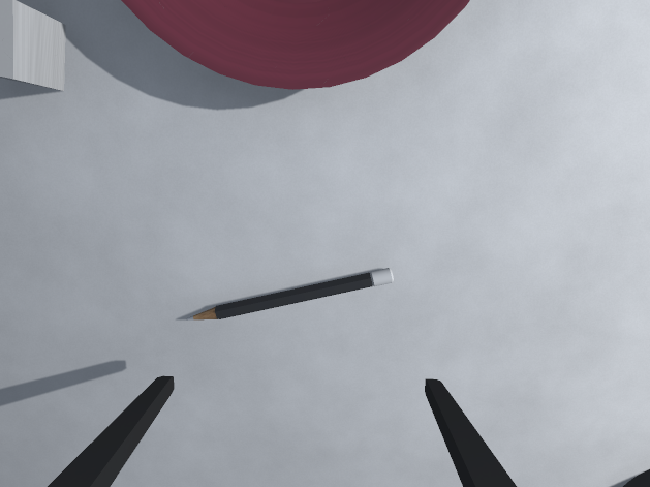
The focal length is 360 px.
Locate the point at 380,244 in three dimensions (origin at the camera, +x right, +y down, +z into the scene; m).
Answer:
(0.031, 0.001, 0.201)

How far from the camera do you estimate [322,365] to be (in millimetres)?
220

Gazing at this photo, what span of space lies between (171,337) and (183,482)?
105 millimetres

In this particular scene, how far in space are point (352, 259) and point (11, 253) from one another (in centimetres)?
19.0

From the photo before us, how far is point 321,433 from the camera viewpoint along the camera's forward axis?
0.231 metres

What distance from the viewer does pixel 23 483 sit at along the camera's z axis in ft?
0.792

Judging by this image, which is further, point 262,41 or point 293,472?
point 293,472

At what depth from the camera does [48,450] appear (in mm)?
235

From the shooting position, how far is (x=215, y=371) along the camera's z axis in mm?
221

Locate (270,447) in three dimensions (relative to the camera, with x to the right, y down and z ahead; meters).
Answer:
(-0.035, 0.131, 0.234)

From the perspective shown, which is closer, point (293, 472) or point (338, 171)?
point (338, 171)

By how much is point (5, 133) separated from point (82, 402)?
0.527 feet

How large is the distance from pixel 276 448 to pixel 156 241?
0.150m

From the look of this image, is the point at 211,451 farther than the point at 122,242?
Yes

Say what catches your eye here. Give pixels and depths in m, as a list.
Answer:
- pencil [297, 295]: 0.200 m
- cube [29, 46]: 0.158 m

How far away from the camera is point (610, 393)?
0.734 feet

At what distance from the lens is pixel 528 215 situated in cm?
19.7

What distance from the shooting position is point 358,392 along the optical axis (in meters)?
0.224
